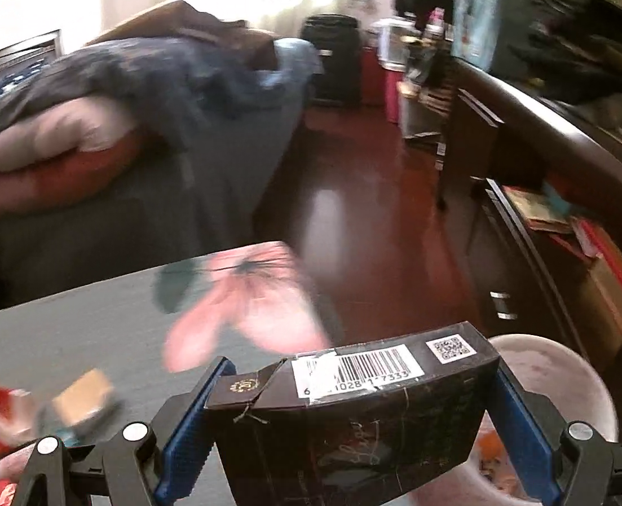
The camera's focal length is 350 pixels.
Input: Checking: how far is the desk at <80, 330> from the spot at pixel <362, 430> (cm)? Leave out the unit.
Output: 31.7
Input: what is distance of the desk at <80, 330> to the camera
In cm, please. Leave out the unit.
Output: 28.3
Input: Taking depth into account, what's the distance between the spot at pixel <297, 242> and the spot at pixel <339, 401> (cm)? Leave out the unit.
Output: 117.4
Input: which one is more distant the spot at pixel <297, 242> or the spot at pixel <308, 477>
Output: spot at pixel <297, 242>
